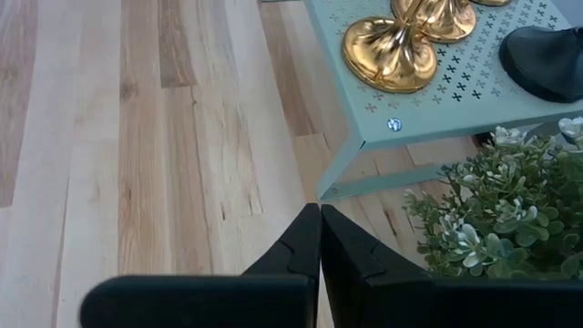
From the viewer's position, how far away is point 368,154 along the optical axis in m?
0.329

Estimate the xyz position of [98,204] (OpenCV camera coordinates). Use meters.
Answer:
(-0.179, 0.035, 0.270)

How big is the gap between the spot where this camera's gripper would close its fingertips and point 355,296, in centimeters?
4.7

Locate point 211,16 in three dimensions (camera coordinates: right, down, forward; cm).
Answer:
(-10.6, -19.8, 38.7)

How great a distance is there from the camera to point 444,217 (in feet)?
0.557

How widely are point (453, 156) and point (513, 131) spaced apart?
175mm

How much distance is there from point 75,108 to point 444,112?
0.349 metres

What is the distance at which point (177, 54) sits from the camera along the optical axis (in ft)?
1.161

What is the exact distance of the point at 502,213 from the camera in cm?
14.6

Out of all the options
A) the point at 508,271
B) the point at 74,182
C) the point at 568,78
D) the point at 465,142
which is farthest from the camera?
the point at 465,142

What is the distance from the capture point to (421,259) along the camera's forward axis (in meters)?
0.287

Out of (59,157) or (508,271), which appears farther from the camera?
(59,157)

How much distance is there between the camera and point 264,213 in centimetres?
28.7

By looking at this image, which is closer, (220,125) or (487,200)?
(487,200)

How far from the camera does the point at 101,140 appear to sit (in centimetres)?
29.7

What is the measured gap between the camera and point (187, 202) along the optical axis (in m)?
0.281

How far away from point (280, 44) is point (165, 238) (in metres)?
0.271

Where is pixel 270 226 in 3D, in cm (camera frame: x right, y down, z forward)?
(-2.1, 5.7, 28.2)

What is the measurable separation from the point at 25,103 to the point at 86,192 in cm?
12.7

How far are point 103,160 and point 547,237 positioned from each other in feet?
1.125

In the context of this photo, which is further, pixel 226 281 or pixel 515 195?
pixel 515 195

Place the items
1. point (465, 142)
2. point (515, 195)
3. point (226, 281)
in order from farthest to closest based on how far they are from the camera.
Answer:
1. point (465, 142)
2. point (515, 195)
3. point (226, 281)

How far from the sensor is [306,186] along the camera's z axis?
30.4cm

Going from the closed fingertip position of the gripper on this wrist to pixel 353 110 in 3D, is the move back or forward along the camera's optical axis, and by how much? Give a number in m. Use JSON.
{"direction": "forward", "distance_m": 0.071}

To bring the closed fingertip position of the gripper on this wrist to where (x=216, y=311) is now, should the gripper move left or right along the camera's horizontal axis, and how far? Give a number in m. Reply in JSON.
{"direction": "left", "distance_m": 0.019}

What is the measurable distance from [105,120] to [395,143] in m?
0.290

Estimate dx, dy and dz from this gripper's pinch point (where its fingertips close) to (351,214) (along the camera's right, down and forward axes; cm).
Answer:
(4.9, 3.0, 18.9)
